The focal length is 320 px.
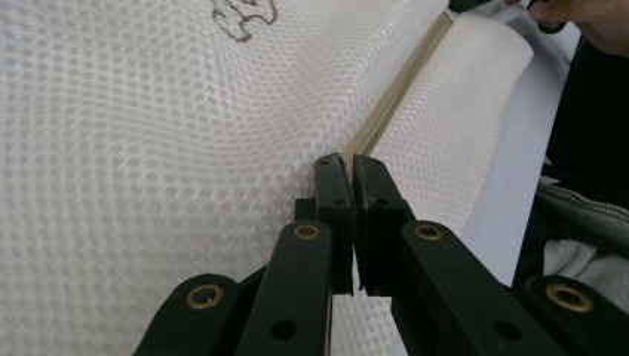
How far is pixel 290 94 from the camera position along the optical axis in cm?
14.7

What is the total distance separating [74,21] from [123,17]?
2.1 cm

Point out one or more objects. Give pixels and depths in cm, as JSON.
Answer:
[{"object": "zipper", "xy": [401, 89], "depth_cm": 18.3}]

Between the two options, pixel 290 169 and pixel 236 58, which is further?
pixel 236 58

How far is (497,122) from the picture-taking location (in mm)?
219

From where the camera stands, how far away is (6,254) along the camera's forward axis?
0.271 feet

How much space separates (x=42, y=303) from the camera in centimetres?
9.7

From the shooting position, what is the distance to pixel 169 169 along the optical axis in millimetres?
102

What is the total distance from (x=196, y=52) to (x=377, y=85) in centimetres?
8.9

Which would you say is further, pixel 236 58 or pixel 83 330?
pixel 236 58

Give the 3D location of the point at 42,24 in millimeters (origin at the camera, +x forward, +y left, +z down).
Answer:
(96, 82, -46)

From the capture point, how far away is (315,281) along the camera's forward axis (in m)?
0.060

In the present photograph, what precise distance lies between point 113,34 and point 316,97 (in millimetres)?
77

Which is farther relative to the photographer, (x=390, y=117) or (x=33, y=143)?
(x=390, y=117)

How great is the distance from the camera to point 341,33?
175 mm

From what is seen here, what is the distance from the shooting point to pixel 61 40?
3.83 inches

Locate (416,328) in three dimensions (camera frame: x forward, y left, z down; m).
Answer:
(0.070, -0.022, 0.033)

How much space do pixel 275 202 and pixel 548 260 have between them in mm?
321
